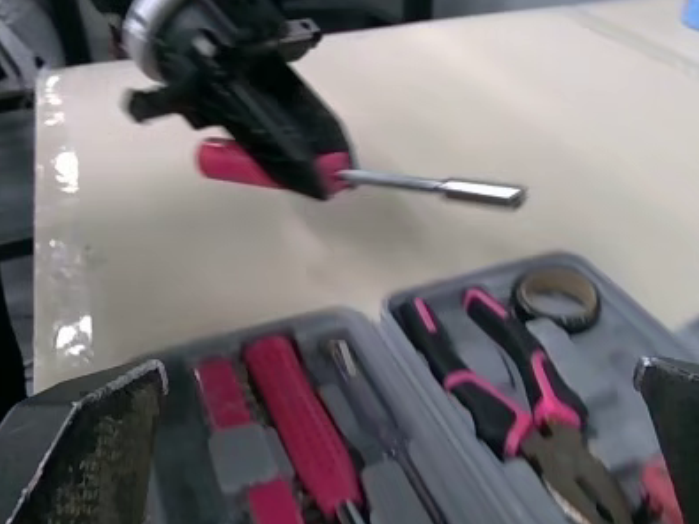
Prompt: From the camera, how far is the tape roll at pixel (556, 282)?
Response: 349 millimeters.

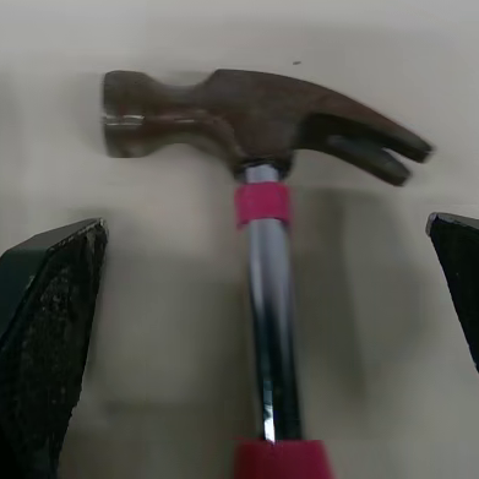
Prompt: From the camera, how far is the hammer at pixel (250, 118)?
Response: 102 millimeters.

